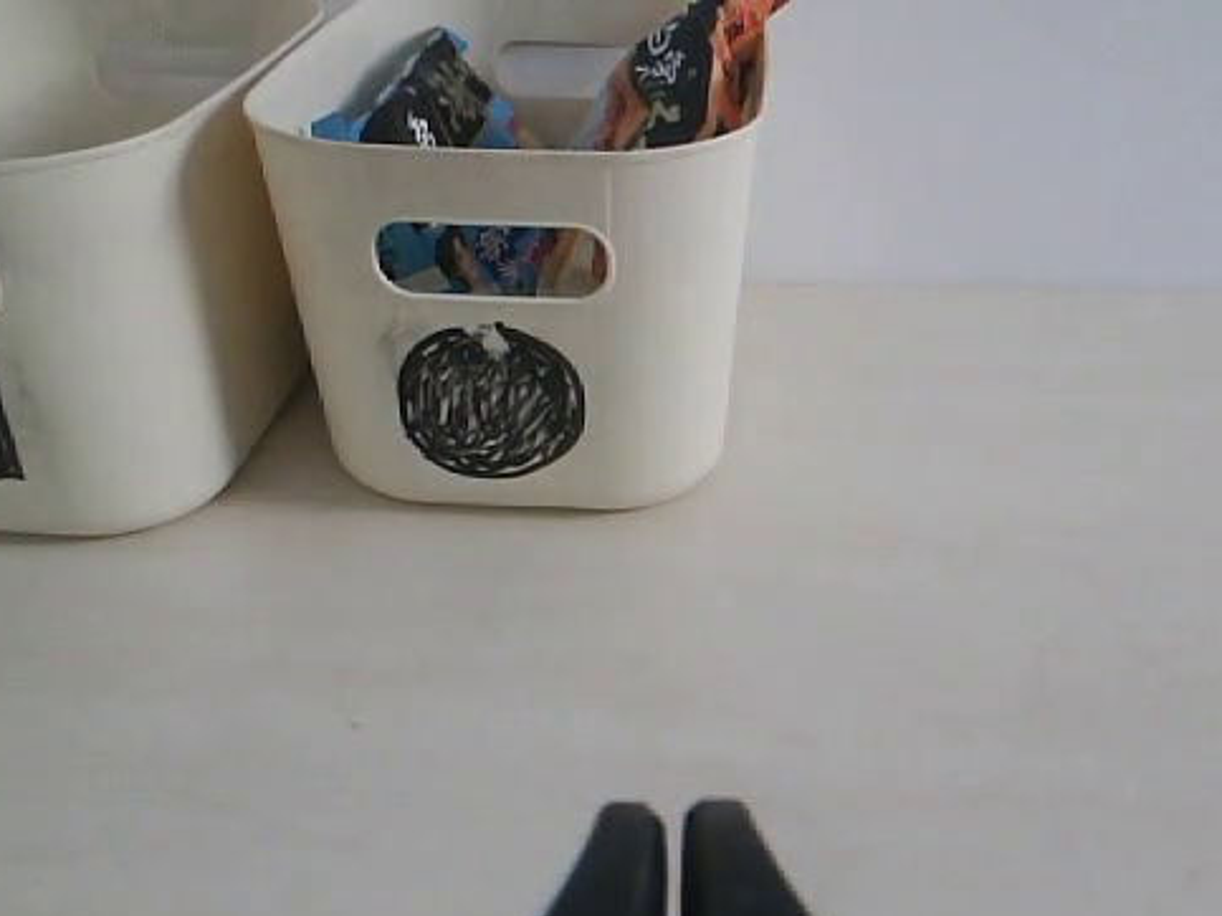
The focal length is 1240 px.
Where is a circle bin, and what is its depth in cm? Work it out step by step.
Pixel: (626, 360)
Edge pixels: (287, 254), (742, 254)
Size in pixels = 742 − 287 = 455 px
Physical size ≈ 15.7 cm
Distance = focal length × physical size / size in pixels = 1240 × 15.7 / 455 = 42.8 cm
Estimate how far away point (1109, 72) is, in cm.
59.4
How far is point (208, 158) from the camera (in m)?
0.431
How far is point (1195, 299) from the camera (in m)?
0.648
